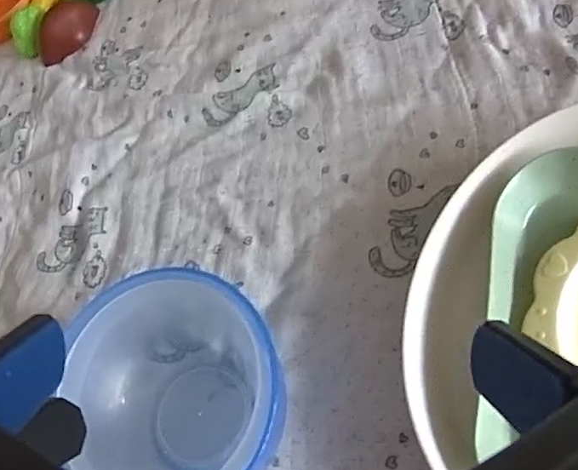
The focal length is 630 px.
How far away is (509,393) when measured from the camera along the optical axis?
0.113 m

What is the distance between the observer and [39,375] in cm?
11.5

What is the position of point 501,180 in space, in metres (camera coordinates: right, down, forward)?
(0.085, -0.021, 0.241)

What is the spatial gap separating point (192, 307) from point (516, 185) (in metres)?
0.139

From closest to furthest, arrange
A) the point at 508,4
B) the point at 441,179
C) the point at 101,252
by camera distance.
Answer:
1. the point at 441,179
2. the point at 508,4
3. the point at 101,252

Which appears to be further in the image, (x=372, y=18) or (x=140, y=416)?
(x=372, y=18)

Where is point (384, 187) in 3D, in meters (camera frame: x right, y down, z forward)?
(0.043, -0.021, 0.281)

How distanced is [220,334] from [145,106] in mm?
159

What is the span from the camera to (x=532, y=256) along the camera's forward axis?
9.13 inches

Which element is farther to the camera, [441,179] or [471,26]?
[471,26]

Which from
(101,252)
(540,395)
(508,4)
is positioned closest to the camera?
(540,395)

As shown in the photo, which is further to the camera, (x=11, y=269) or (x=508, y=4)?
(x=11, y=269)

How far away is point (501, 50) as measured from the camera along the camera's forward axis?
289mm

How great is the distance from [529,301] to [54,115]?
1.047 ft

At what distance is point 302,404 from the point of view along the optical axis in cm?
24.9

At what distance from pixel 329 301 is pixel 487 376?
14.6 cm

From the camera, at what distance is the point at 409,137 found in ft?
0.947

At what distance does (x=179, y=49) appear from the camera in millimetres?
375

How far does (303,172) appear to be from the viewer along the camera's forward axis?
0.300m

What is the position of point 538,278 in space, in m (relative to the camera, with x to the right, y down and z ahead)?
(0.093, 0.018, 0.223)

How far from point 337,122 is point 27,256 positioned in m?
0.191

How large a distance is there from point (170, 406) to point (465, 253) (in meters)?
0.142

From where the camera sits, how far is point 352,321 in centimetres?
25.8
